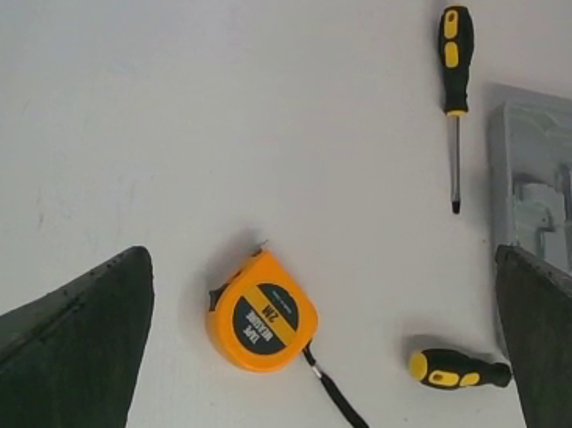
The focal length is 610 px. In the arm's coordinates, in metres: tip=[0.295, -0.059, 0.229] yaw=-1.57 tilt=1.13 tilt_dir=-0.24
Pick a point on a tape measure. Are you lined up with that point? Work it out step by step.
Tape measure: at (262, 318)
Going straight down, the gripper lands at: (149, 289)
Gap right in the image: about 0.060 m
Gap up in the image: about -0.017 m
Image right, in the arm's axes = (cos(yaw), sin(yaw)) = (cos(-1.57), sin(-1.57)) = (0.001, -1.000)
Image up, in the arm's axes = (-sin(yaw), cos(yaw)) = (1.000, 0.001)
Move = gap right * image right + gap up * image up = 0.060 * (0.001, -1.000) + (-0.017) * (1.000, 0.001) = (-0.017, -0.060) m
Goal = tip + move = (0.295, -0.059) + (-0.017, -0.060) = (0.278, -0.119) m
Distance to move = sqrt((-0.017)^2 + (-0.060)^2) = 0.062 m
Lined up (within 0.02 m)? 0.062 >= 0.02, so no
